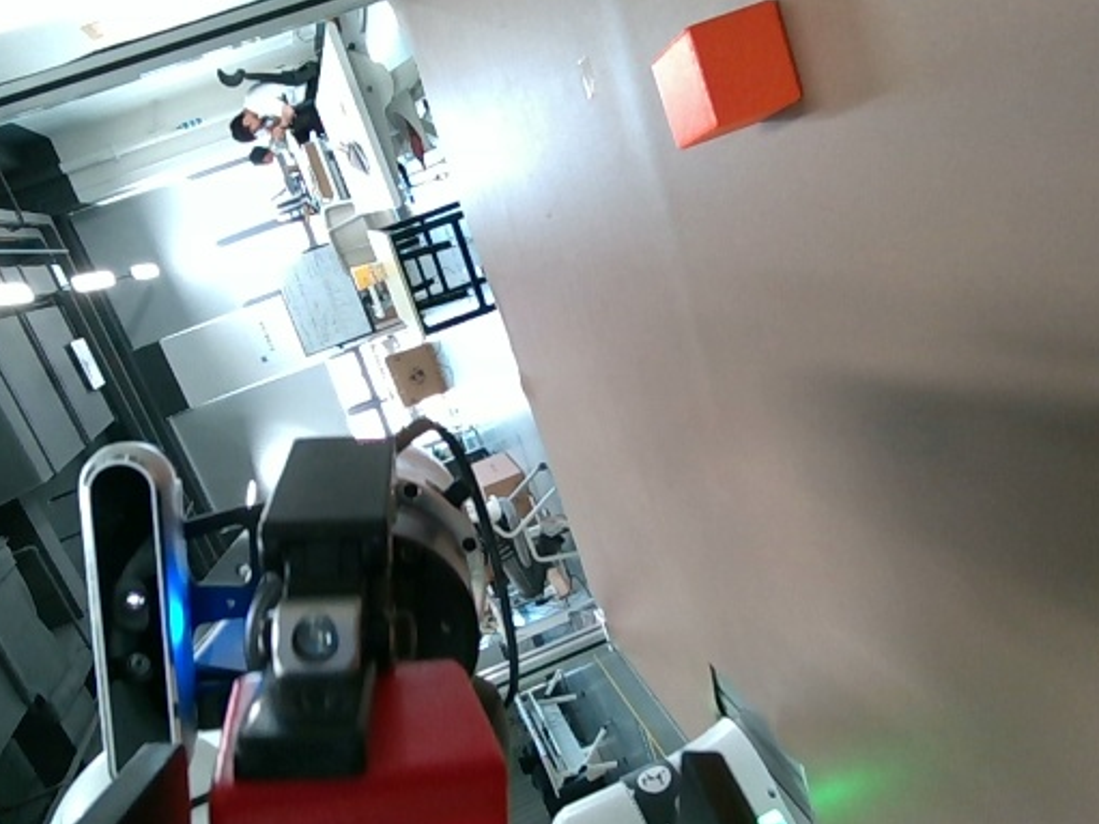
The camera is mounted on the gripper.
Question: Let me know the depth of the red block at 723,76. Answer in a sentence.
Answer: From the lens, the red block at 723,76 is about 15.8 inches away.

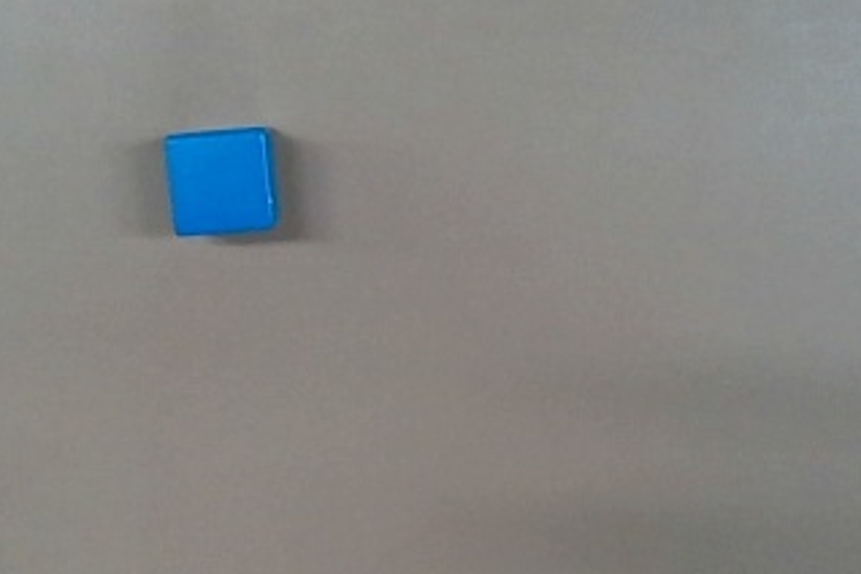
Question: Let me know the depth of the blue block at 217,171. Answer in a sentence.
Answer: From the lens, the blue block at 217,171 is about 19.8 inches away.

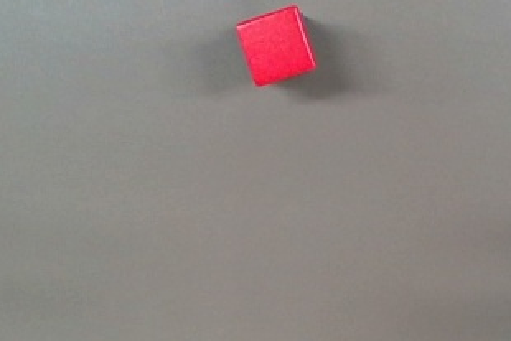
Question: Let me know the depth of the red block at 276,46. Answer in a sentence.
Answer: From the lens, the red block at 276,46 is about 19.2 inches away.

